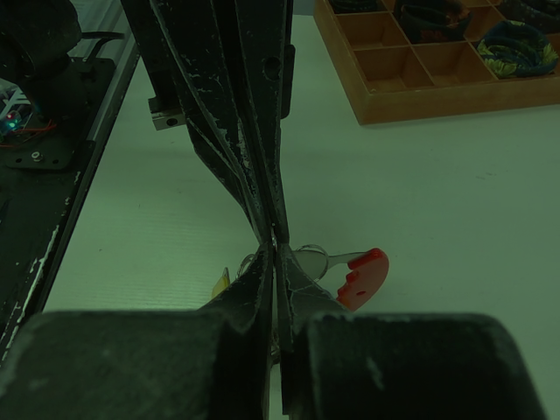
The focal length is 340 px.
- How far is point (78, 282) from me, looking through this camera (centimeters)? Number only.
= 31.4
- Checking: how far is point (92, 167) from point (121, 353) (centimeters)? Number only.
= 40.9
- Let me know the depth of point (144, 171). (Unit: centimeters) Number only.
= 38.3
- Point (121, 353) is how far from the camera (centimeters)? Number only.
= 3.2
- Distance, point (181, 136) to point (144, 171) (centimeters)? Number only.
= 6.5
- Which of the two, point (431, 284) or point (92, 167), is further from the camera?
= point (92, 167)
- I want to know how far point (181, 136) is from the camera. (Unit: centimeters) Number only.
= 41.3
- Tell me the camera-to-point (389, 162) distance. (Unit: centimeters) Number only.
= 40.2
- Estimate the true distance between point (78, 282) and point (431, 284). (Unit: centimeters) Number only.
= 33.1
